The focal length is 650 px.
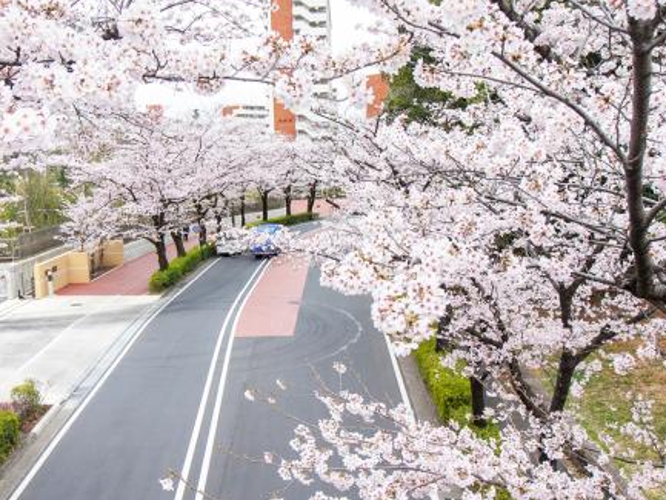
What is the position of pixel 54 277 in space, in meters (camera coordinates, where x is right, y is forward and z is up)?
(-10.96, 24.50, -1.08)

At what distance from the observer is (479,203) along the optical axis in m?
5.63

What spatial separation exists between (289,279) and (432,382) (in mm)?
13786

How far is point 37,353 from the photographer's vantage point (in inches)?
675

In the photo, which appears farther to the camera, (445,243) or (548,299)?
(548,299)

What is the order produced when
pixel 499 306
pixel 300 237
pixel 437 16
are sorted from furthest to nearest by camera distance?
1. pixel 300 237
2. pixel 499 306
3. pixel 437 16

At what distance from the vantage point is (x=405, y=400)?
13.3 m

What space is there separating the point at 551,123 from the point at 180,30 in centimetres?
312

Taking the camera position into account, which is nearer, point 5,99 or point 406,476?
point 5,99

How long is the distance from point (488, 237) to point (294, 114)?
7.57ft

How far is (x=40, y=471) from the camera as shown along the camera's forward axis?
1065 cm

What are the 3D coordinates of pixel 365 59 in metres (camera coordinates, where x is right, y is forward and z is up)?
(0.21, 4.59, 1.34)

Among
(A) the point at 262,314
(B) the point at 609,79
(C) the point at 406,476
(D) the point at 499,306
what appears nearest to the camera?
(C) the point at 406,476

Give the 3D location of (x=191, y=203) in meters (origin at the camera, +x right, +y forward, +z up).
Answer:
(-6.41, 28.50, 2.07)

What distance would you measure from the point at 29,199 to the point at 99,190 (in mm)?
2858

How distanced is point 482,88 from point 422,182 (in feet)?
6.02

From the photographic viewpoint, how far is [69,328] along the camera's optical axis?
19.5 meters

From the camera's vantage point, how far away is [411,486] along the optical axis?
4.97 meters

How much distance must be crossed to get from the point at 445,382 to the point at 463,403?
106cm

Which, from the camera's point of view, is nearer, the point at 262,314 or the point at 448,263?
the point at 448,263

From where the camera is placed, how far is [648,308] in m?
5.57

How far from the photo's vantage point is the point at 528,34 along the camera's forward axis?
4.38 meters

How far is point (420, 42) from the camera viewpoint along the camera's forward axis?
14.5ft
